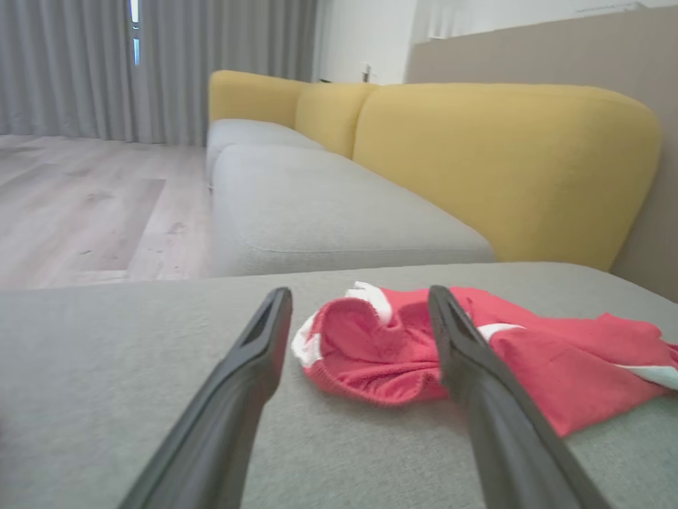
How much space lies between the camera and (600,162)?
0.650 meters

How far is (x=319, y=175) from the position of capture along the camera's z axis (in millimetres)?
970

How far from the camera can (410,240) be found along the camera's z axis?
668 millimetres

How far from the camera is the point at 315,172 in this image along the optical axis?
1.001m

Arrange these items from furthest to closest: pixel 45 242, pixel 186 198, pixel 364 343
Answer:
1. pixel 186 198
2. pixel 45 242
3. pixel 364 343

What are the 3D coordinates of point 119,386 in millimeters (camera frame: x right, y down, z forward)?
(-140, 84, 221)

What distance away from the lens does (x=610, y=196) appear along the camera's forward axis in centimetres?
69.2

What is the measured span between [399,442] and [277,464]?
0.072m

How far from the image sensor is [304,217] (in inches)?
26.10

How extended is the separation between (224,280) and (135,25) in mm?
3444

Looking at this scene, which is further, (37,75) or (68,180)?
(37,75)

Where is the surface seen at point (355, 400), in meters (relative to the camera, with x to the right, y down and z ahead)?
(0.011, 0.098, 0.226)

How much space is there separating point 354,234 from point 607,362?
0.450 m

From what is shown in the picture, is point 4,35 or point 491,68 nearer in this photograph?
point 491,68

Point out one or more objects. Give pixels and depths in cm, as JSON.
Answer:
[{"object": "yellow backrest", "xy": [506, 162], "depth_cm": 77.4}]

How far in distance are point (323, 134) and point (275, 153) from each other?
79.6cm

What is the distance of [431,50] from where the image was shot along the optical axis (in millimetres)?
1598

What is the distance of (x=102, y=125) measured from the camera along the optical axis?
9.945ft
